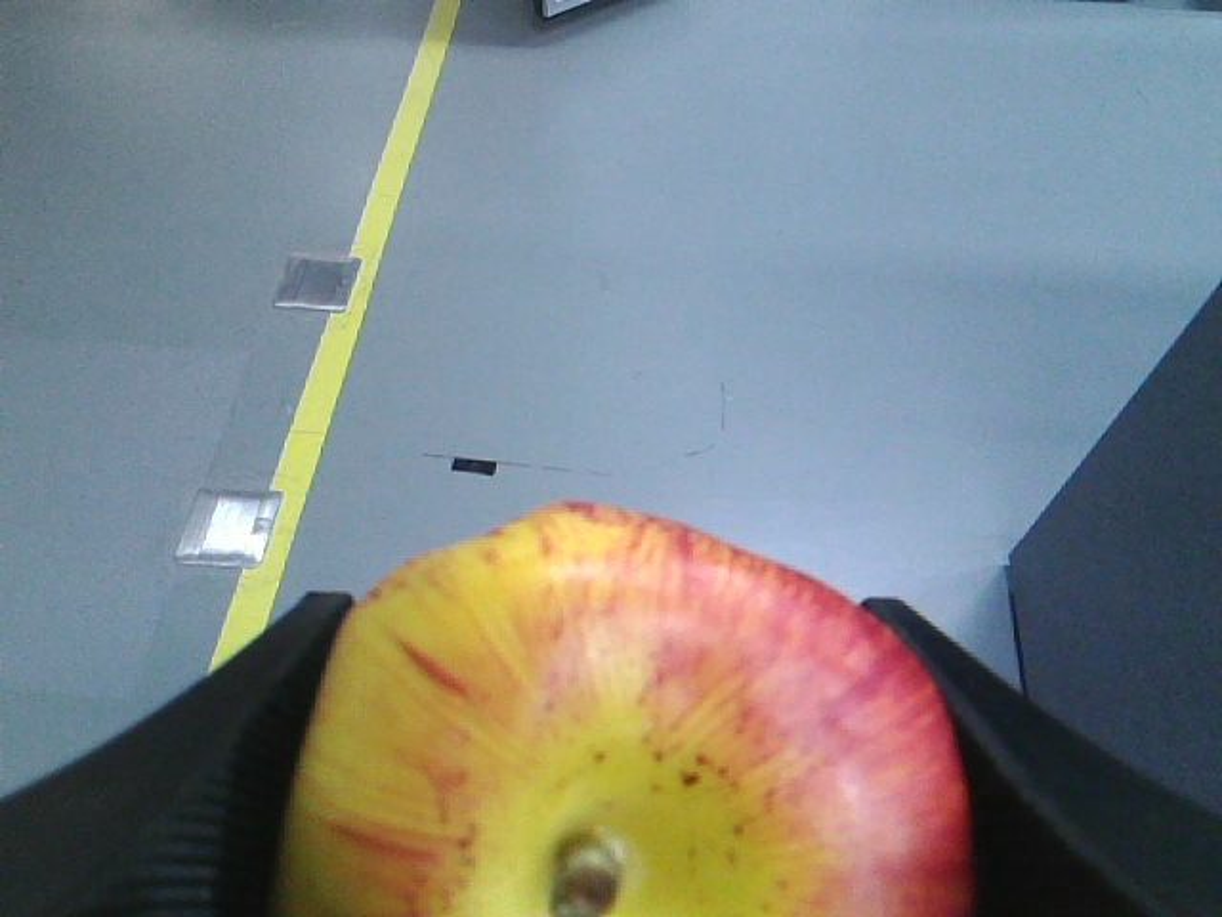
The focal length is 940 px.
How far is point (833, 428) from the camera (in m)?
1.367
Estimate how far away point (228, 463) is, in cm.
136.4
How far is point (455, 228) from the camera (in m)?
1.613
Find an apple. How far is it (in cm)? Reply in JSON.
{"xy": [592, 711], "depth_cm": 9.2}
